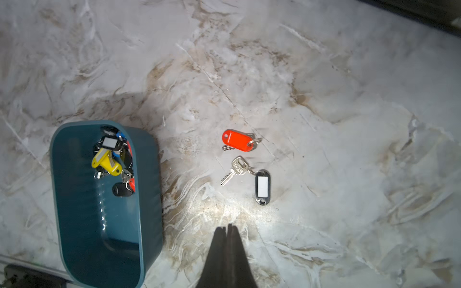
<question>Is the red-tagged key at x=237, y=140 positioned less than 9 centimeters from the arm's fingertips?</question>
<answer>No</answer>
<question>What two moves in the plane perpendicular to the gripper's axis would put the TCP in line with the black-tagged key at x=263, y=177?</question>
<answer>Right: 5.1 centimeters, then down: 6.0 centimeters</answer>
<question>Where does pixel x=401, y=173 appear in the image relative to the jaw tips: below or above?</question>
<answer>Above</answer>
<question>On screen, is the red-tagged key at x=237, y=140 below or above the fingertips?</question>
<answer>Above</answer>
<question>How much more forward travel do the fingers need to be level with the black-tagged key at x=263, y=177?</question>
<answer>About 13.0 centimeters</answer>
